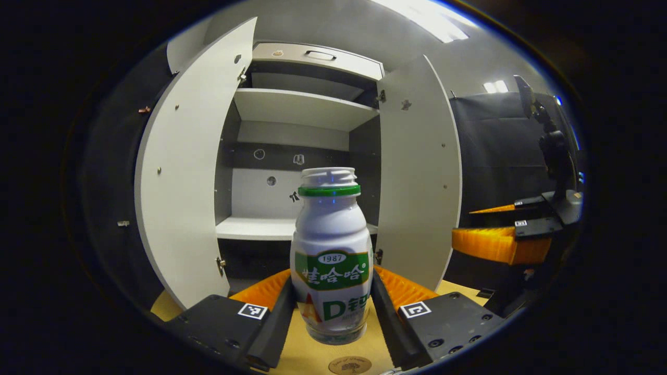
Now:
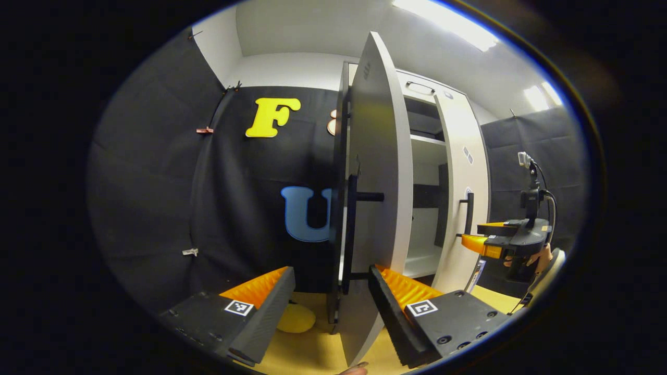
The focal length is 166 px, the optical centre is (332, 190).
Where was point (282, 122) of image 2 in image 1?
hidden
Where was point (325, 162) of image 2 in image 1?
hidden
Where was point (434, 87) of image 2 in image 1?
[339, 54]
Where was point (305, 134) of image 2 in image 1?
hidden
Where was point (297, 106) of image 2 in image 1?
hidden
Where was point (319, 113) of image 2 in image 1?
hidden
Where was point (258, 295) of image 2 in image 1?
on the gripper
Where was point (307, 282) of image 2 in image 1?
hidden
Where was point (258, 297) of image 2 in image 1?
on the gripper
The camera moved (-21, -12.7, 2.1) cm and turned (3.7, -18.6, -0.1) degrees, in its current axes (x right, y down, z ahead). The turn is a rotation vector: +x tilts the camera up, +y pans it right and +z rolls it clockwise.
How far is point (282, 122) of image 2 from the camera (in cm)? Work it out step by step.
Match in image 1: hidden, so can't triangulate
Estimated depth ~ 82.6 cm
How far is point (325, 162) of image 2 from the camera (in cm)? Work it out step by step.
Match in image 1: hidden, so can't triangulate
Estimated depth ~ 88.0 cm
